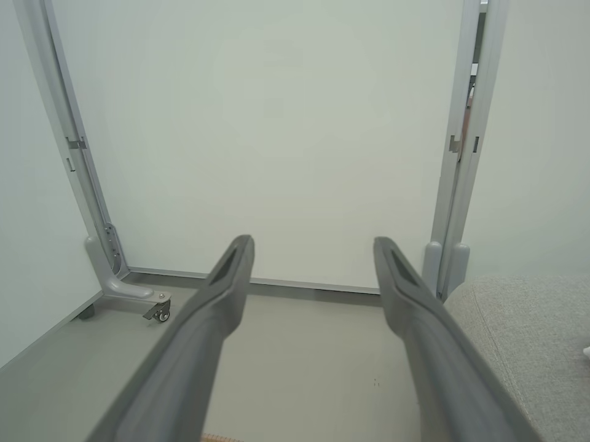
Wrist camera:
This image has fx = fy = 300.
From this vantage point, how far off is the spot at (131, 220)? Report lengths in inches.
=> 36.9 in
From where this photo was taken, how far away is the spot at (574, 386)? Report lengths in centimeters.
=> 25.9 cm
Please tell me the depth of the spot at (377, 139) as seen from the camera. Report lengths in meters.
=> 0.694 m
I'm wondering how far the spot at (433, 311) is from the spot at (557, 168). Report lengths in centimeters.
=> 78.2 cm
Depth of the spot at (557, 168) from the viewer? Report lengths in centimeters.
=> 62.7 cm
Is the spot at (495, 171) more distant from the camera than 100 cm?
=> No
